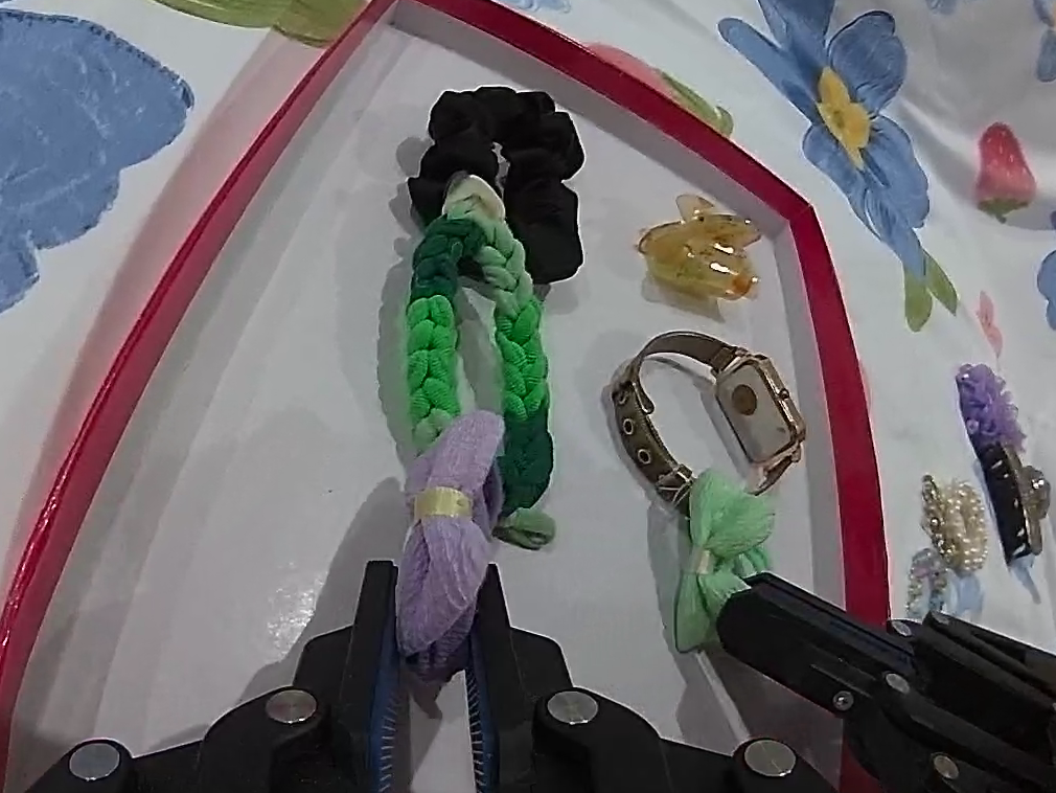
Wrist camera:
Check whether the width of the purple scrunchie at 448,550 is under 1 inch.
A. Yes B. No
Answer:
A
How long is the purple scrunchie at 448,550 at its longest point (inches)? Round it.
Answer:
2 inches
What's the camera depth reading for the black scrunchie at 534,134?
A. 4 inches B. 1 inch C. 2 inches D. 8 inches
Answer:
D
